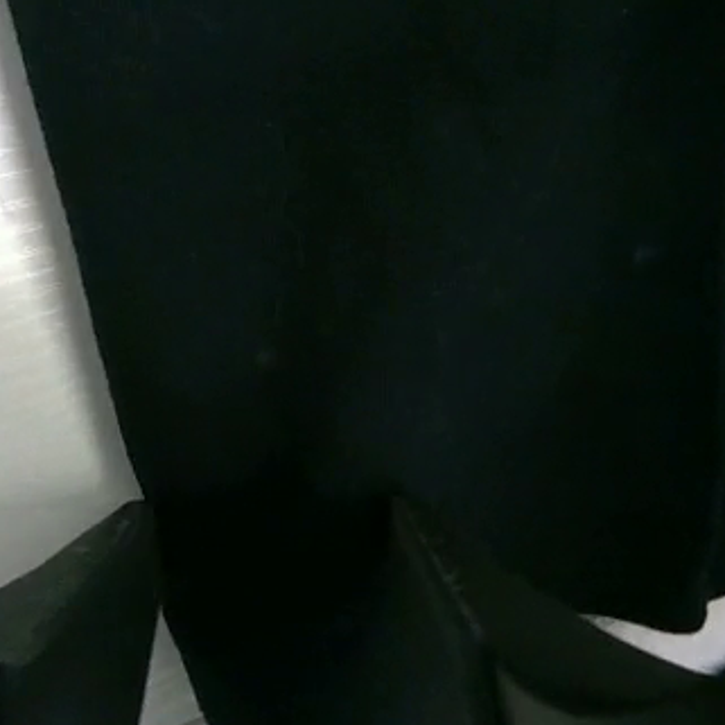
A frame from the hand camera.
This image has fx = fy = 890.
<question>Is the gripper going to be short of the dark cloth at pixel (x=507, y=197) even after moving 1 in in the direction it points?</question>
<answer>yes</answer>
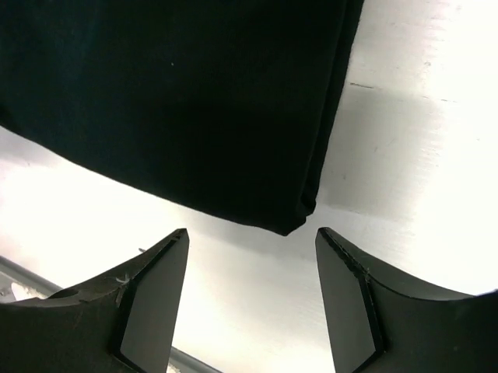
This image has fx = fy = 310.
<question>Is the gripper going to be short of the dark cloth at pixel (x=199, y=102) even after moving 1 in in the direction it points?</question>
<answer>yes</answer>
